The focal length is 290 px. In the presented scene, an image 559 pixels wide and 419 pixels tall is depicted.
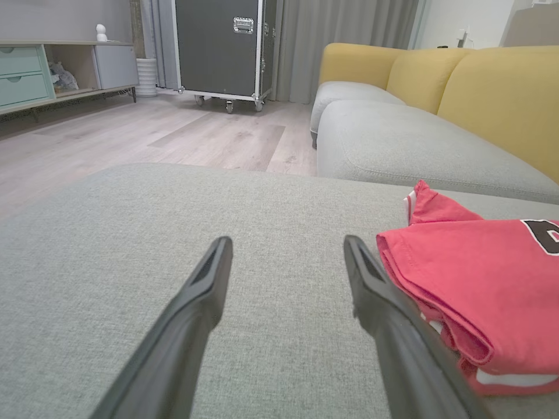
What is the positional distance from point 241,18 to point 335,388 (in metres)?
2.673

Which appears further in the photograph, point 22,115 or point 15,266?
point 22,115

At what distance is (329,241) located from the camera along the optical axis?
28.0 centimetres

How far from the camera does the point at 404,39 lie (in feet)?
10.411

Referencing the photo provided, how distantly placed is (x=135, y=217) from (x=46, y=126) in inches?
84.05

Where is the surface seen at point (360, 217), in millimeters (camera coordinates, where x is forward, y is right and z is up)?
(327, 94, -10)

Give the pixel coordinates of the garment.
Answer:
(507, 291)

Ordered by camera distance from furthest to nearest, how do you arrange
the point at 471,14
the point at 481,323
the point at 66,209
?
the point at 471,14, the point at 66,209, the point at 481,323

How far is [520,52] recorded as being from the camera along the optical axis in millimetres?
983

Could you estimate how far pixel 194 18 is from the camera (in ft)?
7.555

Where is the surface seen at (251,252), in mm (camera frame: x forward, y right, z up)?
(260, -25, -39)

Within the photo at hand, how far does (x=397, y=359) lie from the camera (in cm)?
6.3

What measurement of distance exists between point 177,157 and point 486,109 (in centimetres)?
144.0

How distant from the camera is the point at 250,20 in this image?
2.269 meters

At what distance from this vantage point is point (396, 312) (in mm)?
70

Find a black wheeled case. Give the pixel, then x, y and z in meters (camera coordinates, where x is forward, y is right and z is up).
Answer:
(222, 46), at (2.378, -0.469, 1.339)

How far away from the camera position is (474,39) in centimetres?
180.7

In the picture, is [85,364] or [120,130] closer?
[85,364]

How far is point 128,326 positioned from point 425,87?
1957 mm
